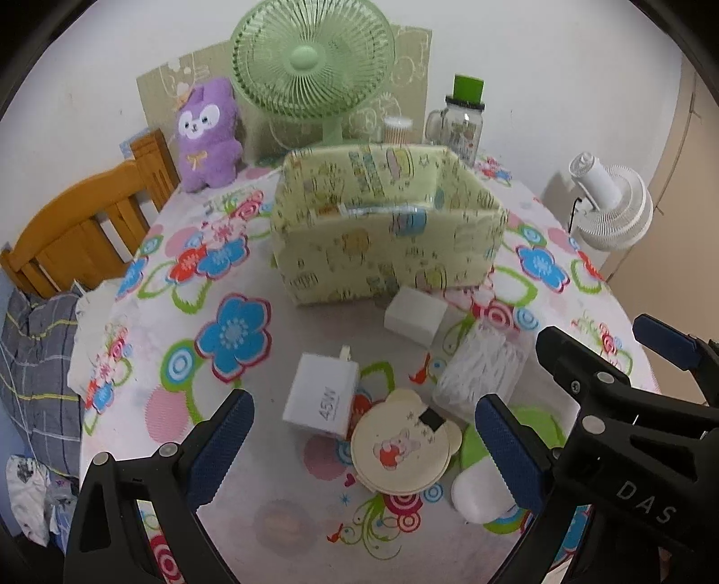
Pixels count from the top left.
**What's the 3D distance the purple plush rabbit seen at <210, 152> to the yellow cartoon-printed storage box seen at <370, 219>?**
roughly 15.5 inches

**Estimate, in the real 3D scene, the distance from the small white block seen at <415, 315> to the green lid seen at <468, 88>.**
roughly 16.2 inches

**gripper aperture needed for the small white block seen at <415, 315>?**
roughly 1.8 inches

